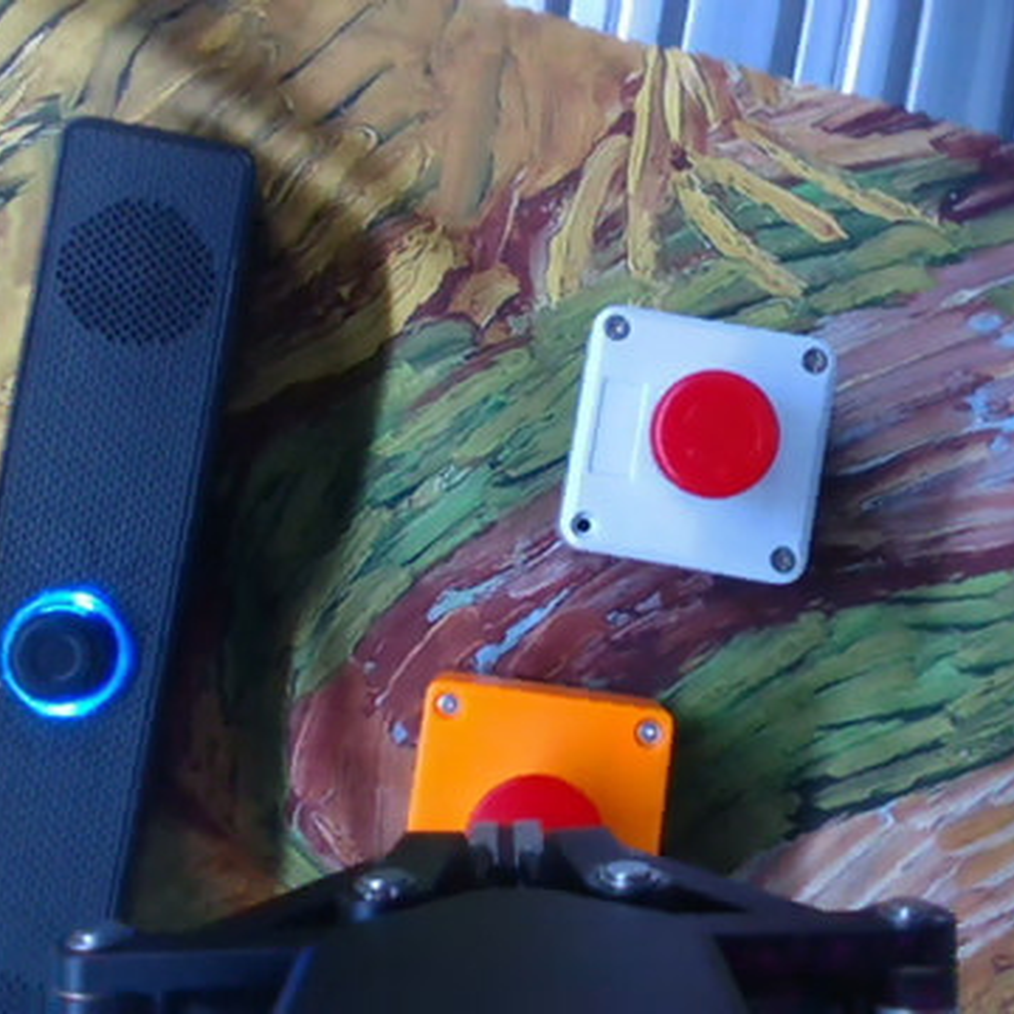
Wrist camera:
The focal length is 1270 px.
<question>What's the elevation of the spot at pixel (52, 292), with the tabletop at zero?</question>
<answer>5.4 cm</answer>
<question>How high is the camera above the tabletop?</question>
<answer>42.5 cm</answer>
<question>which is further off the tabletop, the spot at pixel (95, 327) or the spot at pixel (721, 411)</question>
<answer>the spot at pixel (721, 411)</answer>
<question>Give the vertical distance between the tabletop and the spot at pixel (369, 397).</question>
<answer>0.0 cm</answer>
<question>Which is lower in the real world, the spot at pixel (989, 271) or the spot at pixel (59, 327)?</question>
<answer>the spot at pixel (989, 271)</answer>
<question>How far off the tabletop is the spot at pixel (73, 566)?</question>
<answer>5.2 cm</answer>
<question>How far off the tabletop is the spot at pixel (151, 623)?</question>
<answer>5.0 cm</answer>
